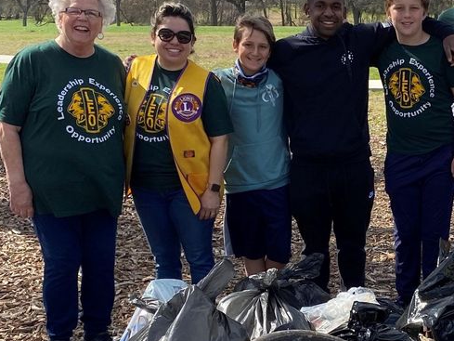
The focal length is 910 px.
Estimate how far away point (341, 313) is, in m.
4.50
